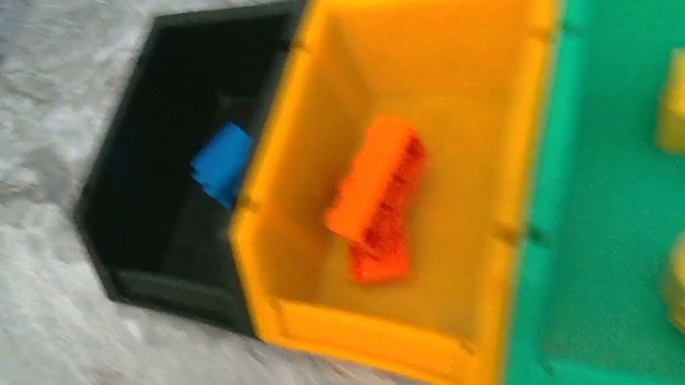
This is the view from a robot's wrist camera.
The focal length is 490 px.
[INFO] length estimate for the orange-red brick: 2.5 inches.
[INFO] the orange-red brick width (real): 1.4 inches.
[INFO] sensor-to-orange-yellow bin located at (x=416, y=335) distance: 8.3 inches.
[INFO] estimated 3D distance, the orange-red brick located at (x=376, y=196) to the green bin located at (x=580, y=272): 4.1 inches.
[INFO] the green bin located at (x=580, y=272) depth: 9.1 inches.
